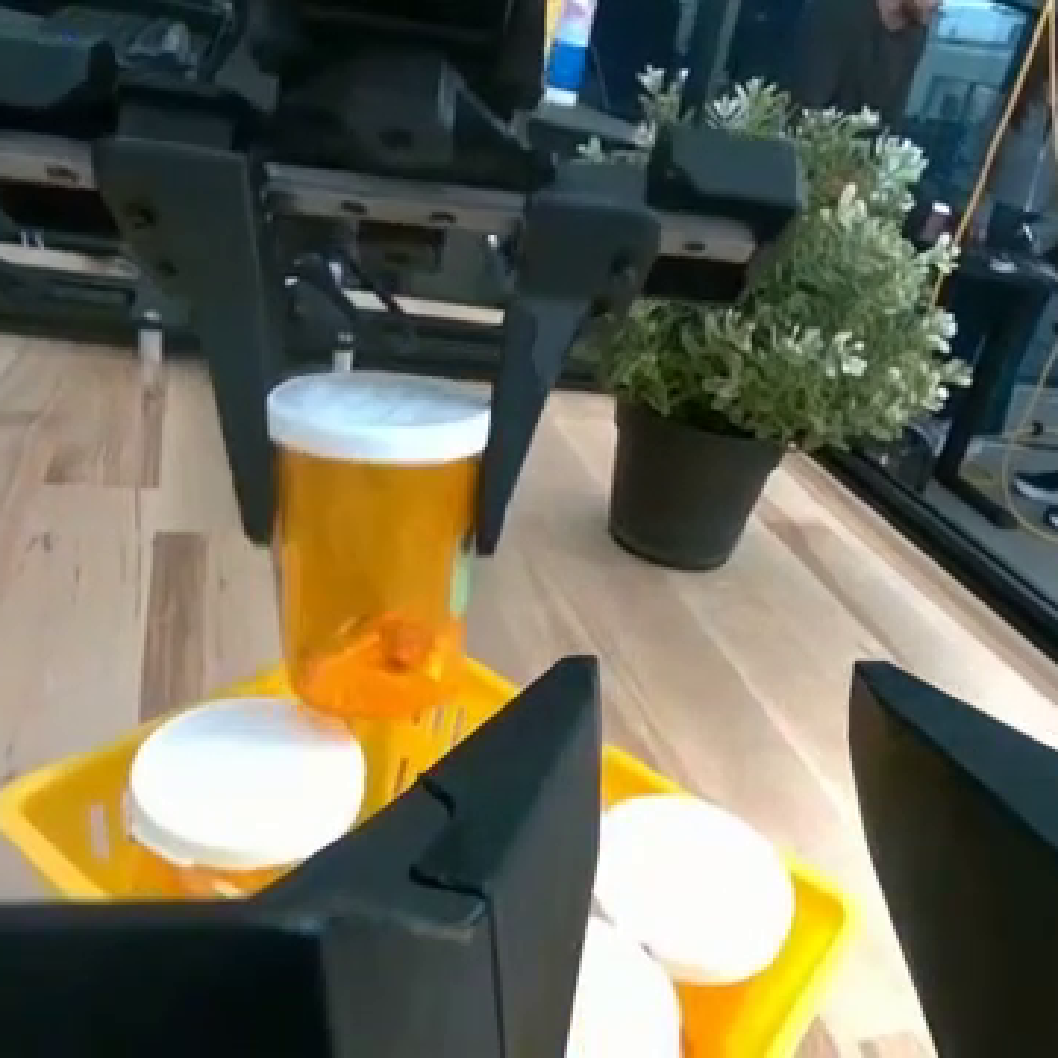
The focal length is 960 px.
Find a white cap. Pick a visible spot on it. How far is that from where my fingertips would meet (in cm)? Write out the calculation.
Where the fingertips would meet: at (742, 693), depth ≈ 10.9 cm
White cap: at (251, 765), depth ≈ 19.4 cm
Ahead = object depth − fingertip depth = 19.4 − 10.9 = 8.5 cm
Right of the fingertips ≈ -9.2 cm
Down from the fingertips ≈ 2.9 cm
Straight-line distance = √(ahead² + right² + down²) = √(8.5² + (-9.2)² + 2.9²) = 12.9 cm
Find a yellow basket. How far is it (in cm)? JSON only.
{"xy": [60, 803], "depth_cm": 19.3}
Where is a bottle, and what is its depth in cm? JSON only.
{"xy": [577, 77], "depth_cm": 114.6}
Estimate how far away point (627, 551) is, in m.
0.478
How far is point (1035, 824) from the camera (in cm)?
6.7
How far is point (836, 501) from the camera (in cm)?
60.7
